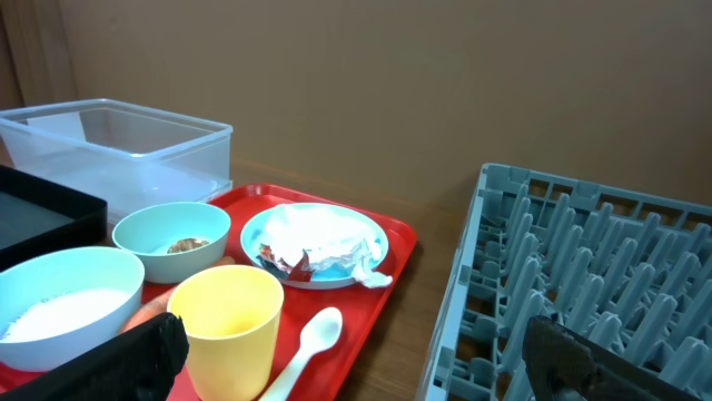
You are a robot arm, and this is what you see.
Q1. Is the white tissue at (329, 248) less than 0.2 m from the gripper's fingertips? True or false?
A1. False.

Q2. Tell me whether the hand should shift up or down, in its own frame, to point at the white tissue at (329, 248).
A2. Down.

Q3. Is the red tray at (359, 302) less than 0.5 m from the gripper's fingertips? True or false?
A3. True.

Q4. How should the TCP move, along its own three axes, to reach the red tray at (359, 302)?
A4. Right: 0.007 m, down: 0.187 m and forward: 0.232 m.

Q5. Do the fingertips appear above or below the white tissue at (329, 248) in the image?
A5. Below.

